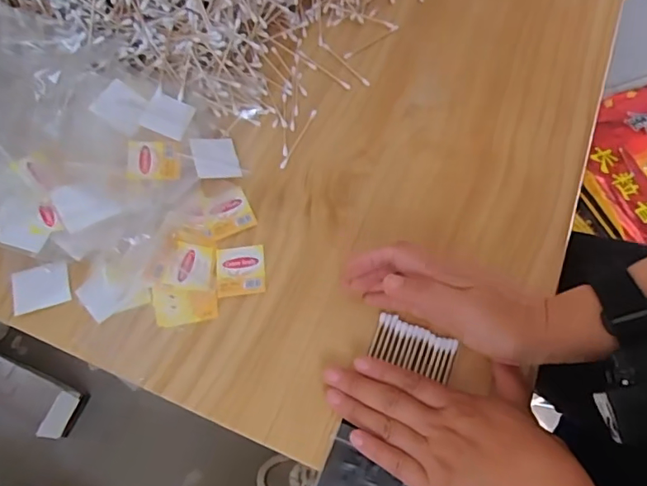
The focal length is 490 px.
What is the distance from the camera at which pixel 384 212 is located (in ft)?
1.377

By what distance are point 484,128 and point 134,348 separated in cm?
36.0

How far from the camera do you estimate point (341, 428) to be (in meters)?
0.342

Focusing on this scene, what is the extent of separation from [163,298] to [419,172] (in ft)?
0.791

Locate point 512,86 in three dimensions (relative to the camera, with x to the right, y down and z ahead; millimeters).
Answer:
(183, -152, 477)

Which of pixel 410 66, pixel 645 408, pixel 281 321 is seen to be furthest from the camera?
pixel 410 66

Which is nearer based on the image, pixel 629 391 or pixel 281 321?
pixel 629 391

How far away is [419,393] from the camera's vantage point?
0.334m

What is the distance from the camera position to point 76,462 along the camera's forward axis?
0.846 meters

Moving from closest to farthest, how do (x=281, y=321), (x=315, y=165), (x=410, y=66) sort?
(x=281, y=321), (x=315, y=165), (x=410, y=66)

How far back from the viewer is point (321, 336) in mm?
374

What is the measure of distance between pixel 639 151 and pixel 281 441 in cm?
106.5

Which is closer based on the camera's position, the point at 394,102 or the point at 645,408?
the point at 645,408

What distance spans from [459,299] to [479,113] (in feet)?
0.783

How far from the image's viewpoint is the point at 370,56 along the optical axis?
50.4cm

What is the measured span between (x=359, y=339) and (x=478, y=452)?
0.371 ft

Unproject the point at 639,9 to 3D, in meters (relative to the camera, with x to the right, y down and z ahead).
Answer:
(0.814, -0.601, 1.264)

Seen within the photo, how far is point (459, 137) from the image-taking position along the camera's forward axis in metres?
0.455

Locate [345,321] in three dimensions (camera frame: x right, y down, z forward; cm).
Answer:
(1.7, 6.1, 37.8)

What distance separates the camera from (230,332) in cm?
37.8

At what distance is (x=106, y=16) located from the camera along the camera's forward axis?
0.459m

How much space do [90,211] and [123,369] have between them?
132 mm

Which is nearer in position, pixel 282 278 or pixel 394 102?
pixel 282 278
